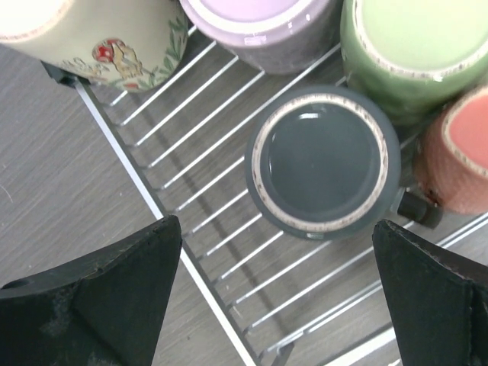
Measured at the fingertips, my distance to the pink cup at (278, 32) is 0.108 meters.
The separation between the fingertips and the pale green cup at (422, 46) measures 0.109 meters.
In this image, the dark grey cup at (323, 160) sits on the gripper's right.
Lining my fingers up with the dish rack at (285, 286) takes a sideways move of 0.006 meters to the right.
To be level with the dark grey cup at (323, 160), the gripper must still advance 0.037 meters.
